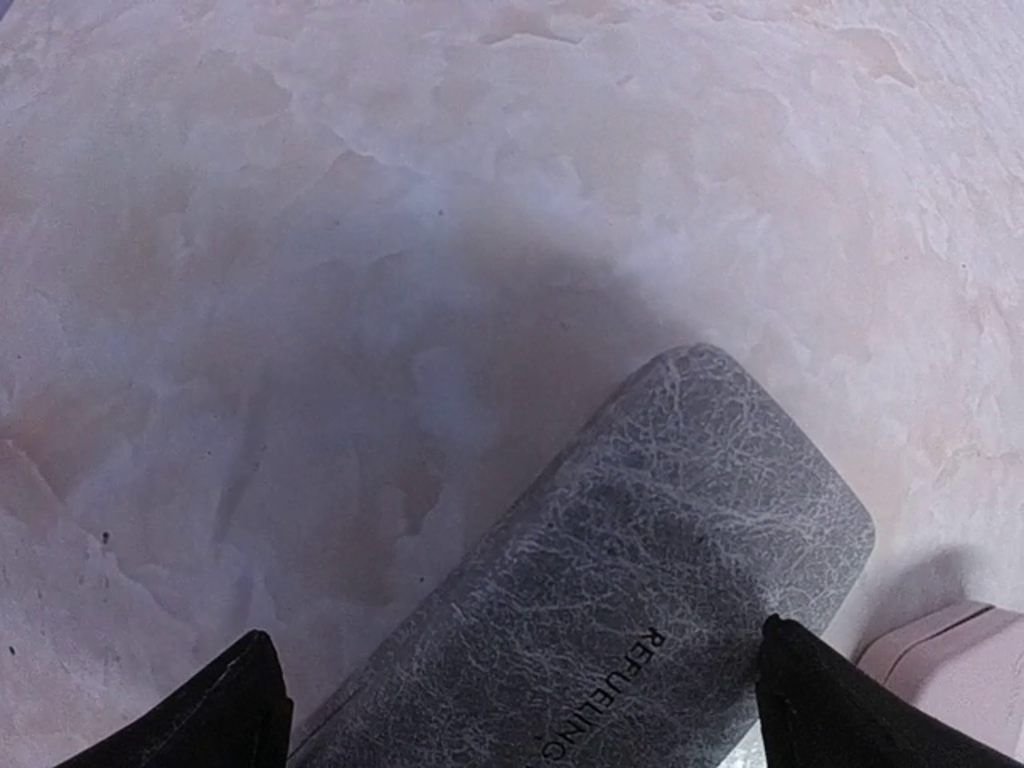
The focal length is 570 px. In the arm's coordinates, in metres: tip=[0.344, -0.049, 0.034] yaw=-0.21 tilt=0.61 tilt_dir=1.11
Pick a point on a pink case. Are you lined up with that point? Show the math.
Pink case: pixel (954, 663)
Where the gripper would land, going straight down: (520, 664)
Offset right in the image ≈ 0.120 m
Offset up in the image ≈ -0.026 m
Image right, in the arm's axes = (cos(yaw), sin(yaw)) = (cos(-0.21), sin(-0.21)) = (0.978, -0.208)
Image up, in the arm's axes = (-sin(yaw), cos(yaw)) = (0.208, 0.978)
Move = offset right * image right + offset up * image up = 0.120 * (0.978, -0.208) + (-0.026) * (0.208, 0.978) = (0.112, -0.050) m
Goal = tip + move = (0.344, -0.049) + (0.112, -0.050) = (0.456, -0.099) m
Distance to move = sqrt(0.112^2 + (-0.050)^2) = 0.123 m
Lined up (within 0.02 m)? 0.123 >= 0.02, so no
